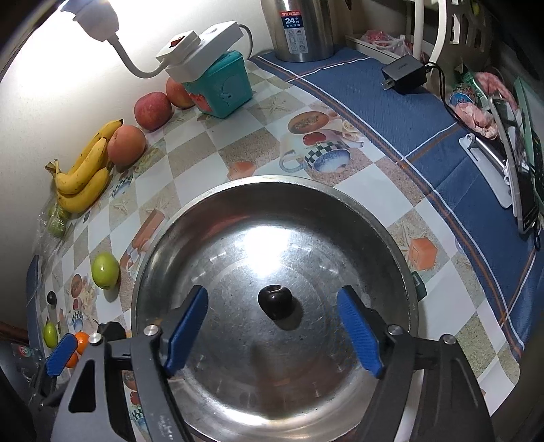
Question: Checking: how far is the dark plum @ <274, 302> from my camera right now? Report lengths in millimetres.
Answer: Close to 144 millimetres.

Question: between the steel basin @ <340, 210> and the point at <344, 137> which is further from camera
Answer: The farther one is the point at <344, 137>.

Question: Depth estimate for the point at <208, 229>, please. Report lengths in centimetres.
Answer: Looks like 19.3 centimetres.

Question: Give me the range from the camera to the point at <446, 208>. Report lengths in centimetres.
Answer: Around 15.4 centimetres.

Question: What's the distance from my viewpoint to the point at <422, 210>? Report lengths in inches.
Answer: It's about 6.3 inches away.

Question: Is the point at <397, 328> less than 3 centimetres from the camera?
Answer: no

